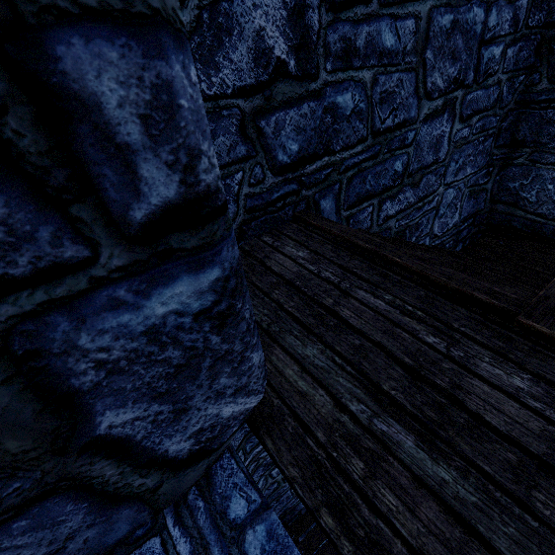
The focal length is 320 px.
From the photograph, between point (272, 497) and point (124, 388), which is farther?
point (272, 497)

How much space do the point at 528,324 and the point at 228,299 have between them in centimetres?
154

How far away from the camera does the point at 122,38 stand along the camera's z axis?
0.55 meters

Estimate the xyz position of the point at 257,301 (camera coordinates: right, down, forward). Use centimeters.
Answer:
(-13, 16, 202)

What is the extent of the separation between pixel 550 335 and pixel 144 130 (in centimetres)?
188

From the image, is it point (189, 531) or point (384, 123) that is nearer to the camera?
point (189, 531)

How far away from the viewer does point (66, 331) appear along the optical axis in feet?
2.25

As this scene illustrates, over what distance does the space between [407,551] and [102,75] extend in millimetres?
1467

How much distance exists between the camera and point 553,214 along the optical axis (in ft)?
16.6

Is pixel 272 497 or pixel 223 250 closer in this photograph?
pixel 223 250

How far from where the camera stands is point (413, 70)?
10.6 ft

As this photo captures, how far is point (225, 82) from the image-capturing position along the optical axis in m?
2.21

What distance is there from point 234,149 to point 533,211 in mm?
5418

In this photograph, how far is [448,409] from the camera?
133cm

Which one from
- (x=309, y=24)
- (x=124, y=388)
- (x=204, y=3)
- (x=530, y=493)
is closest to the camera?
(x=124, y=388)

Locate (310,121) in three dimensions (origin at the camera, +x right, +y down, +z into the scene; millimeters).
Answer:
(289, -1357, 2762)

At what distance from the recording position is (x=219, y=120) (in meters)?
2.30

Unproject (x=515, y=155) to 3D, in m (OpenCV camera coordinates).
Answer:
(3.84, -1.97, 5.07)

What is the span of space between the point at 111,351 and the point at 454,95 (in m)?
4.64

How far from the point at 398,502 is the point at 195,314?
0.96 metres

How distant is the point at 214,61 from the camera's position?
2.12 m

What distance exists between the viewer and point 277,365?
161 cm

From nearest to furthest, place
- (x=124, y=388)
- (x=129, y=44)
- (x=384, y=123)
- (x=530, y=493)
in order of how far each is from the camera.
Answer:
(x=129, y=44)
(x=124, y=388)
(x=530, y=493)
(x=384, y=123)
